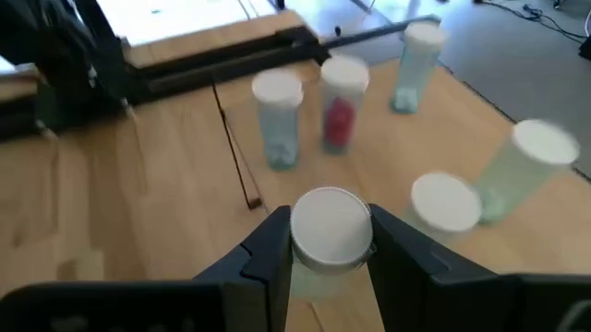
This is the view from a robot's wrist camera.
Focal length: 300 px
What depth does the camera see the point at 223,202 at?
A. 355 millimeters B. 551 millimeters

A.

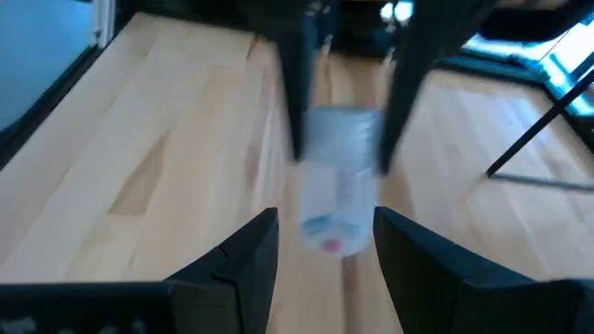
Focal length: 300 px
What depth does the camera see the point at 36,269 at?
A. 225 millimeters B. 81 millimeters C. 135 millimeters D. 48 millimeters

A.

